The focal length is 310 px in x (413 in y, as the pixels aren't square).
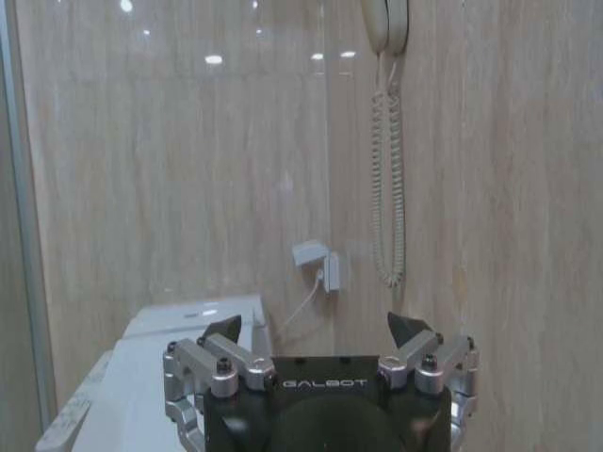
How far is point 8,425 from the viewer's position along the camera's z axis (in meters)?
1.02

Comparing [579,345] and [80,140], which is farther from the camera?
[80,140]

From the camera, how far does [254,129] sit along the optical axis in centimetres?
117.7

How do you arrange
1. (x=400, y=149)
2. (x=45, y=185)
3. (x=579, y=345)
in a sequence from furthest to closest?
(x=45, y=185)
(x=400, y=149)
(x=579, y=345)

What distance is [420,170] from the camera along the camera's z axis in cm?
52.1

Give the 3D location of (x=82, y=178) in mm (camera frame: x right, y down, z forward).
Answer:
(-838, -143, 1141)

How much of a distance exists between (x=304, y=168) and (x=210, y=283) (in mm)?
506

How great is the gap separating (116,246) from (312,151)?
807mm

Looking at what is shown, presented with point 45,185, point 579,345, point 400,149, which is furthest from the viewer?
point 45,185

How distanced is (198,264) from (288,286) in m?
0.36

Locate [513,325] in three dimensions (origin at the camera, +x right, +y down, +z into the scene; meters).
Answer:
(0.244, 0.085, 0.353)

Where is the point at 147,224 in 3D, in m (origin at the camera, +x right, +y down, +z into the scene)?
(-0.606, -0.013, 1.170)

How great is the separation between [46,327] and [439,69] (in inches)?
55.97

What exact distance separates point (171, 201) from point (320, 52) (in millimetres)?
722

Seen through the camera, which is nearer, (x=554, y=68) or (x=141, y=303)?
(x=554, y=68)

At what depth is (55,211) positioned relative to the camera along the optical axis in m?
1.14

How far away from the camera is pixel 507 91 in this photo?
1.098 ft

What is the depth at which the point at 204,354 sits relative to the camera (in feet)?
0.48

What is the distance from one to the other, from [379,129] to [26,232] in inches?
49.35

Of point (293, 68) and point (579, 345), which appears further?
point (293, 68)

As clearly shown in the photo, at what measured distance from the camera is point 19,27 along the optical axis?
1.04 m

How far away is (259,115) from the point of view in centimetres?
117.5

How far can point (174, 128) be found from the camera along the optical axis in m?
1.15
